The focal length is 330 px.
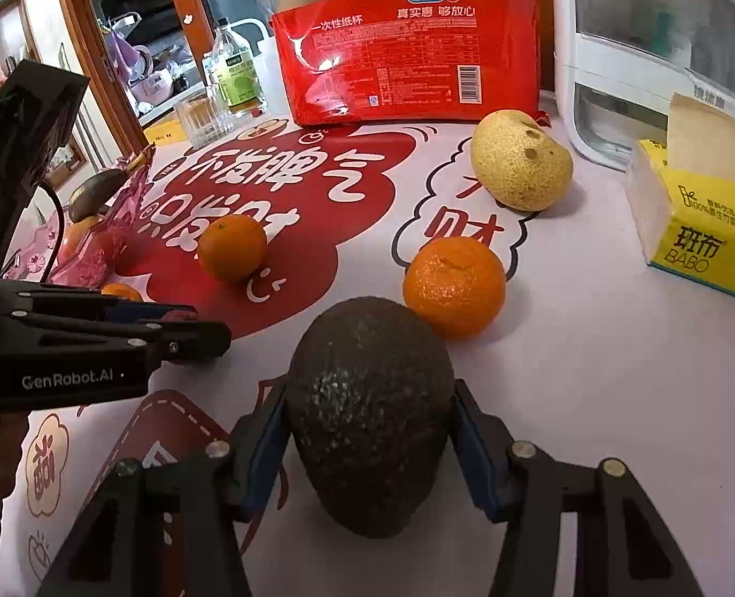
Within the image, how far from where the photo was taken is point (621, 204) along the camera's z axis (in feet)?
0.601

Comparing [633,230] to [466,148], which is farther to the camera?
[466,148]

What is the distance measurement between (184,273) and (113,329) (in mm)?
135

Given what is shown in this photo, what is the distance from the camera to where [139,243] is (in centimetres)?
27.1

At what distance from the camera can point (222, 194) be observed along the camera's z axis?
0.946 ft

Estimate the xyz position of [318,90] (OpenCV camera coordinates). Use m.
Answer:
(-0.054, -0.229, 0.304)

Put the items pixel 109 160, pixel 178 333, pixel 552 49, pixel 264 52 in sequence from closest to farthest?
pixel 178 333 → pixel 552 49 → pixel 264 52 → pixel 109 160

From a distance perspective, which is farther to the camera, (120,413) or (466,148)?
(466,148)

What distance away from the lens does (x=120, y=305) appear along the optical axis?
13.8cm

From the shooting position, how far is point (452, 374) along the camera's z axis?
0.101m

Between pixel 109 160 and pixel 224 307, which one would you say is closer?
pixel 224 307

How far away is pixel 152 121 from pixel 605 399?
1646 millimetres

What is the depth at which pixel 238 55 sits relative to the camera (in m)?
0.411

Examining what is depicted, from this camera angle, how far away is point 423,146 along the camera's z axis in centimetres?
27.3

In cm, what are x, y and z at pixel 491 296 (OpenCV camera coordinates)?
(4.8, -0.1, 12.1)

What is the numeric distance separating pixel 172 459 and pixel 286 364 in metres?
0.080

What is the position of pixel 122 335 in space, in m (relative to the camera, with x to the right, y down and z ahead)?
(-0.091, 0.014, 0.096)

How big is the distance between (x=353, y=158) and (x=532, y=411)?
0.251 metres

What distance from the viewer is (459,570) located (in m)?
0.083

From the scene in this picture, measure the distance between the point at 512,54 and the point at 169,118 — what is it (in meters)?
0.645

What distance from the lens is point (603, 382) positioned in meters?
0.115

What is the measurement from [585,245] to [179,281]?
0.278 m

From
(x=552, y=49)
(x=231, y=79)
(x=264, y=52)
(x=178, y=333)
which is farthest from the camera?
(x=231, y=79)
